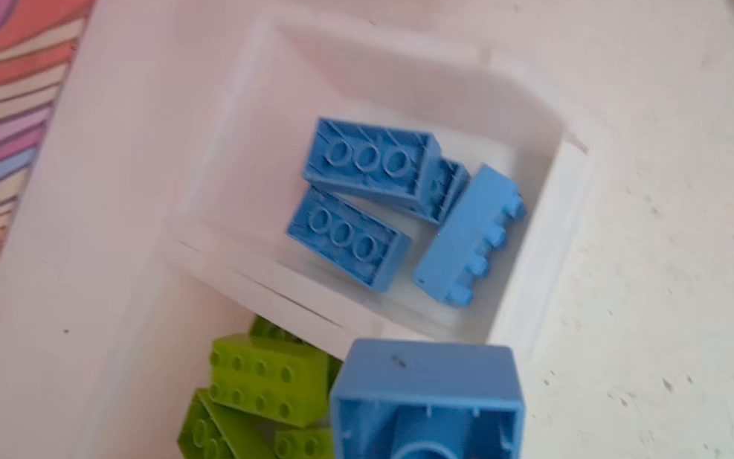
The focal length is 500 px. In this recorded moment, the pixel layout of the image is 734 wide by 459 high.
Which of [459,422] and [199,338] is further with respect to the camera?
[199,338]

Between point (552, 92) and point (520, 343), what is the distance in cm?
10.0

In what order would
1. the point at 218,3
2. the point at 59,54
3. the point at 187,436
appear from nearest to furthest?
the point at 187,436
the point at 218,3
the point at 59,54

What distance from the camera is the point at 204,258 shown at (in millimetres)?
240

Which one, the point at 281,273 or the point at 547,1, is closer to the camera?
the point at 281,273

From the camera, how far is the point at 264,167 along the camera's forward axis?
284mm

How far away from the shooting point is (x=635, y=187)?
0.771 ft

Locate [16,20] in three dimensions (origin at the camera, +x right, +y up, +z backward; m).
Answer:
(-0.292, 0.166, -0.452)

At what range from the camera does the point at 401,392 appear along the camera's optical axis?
0.264 ft

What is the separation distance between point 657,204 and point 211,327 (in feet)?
0.793

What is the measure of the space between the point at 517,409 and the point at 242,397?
0.706ft

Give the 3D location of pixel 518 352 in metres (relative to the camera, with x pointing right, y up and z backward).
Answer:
(0.065, -0.048, -0.208)

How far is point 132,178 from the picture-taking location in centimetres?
39.5

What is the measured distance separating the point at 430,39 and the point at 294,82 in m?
0.097

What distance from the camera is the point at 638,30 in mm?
249

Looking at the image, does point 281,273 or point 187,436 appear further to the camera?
point 187,436

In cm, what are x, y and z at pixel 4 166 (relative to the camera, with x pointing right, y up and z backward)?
(-30.9, 5.2, -46.8)

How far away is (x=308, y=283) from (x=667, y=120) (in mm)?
189

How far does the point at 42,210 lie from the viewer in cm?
43.1

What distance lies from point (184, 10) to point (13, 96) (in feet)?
0.574

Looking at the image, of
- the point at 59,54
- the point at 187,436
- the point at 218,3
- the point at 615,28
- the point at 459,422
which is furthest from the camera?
the point at 59,54

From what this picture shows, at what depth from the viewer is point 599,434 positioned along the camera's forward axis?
223 millimetres

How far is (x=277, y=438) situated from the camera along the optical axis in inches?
10.49
